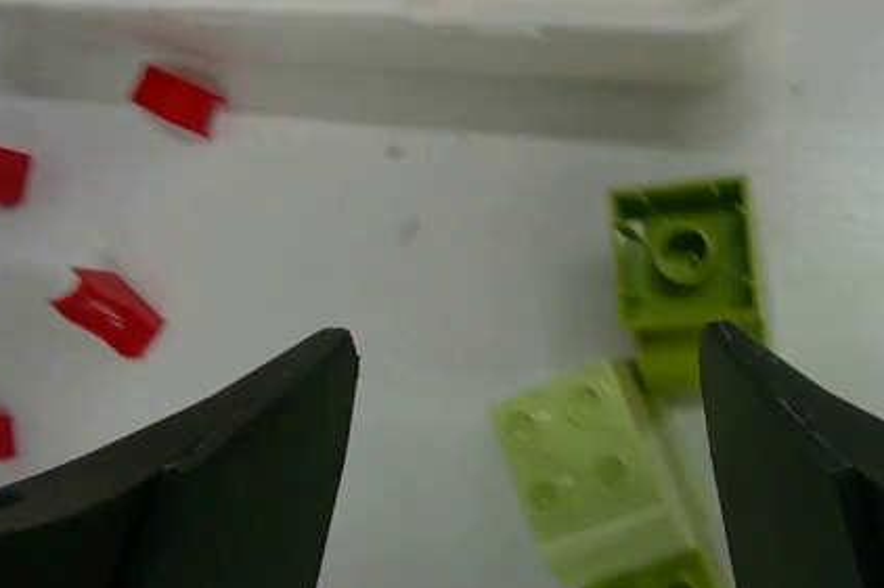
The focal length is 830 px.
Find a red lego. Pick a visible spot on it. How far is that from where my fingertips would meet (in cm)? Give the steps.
Where the fingertips would meet: at (525, 343), depth: about 14.9 cm
Red lego: at (101, 304), depth: about 28.0 cm
Ahead = object depth - fingertip depth = 28.0 - 14.9 = 13.1 cm
Right of the fingertips: about -14.9 cm
Down from the fingertips: about 0.4 cm
Distance = sqrt(ahead^2 + right^2 + down^2) = sqrt(13.1^2 + (-14.9)^2 + 0.4^2) = 19.8 cm
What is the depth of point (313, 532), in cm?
12.2
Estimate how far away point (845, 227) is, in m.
0.232
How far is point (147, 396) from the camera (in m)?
0.287
